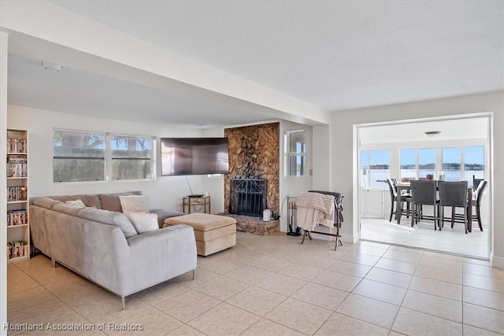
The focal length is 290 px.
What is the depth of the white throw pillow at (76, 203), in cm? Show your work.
Endpoints: (64, 202), (84, 203)
True span ≈ 30.1 cm
Span in pixels = √((84 - 64)² + (203 - 202)²) = 20 px
Distance = focal length · true span / span in pixels = 290 · 30.1 / 20 = 436.4 cm
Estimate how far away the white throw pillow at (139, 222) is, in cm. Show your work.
Endpoints: (124, 215), (157, 215)
True span ≈ 34.5 cm
Span in pixels = 157 - 124 = 33 px
Distance = focal length · true span / span in pixels = 290 · 34.5 / 33 = 303.2 cm
